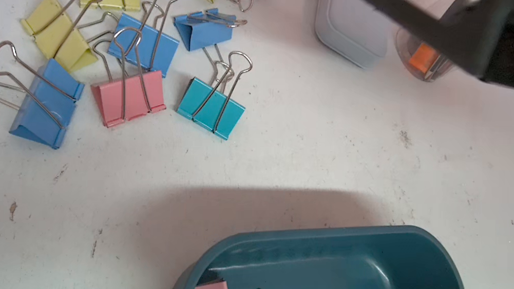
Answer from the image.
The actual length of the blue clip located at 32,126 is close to 5.3 cm.
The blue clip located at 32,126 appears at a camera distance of 22.6 cm.
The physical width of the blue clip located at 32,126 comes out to 3.3 cm.
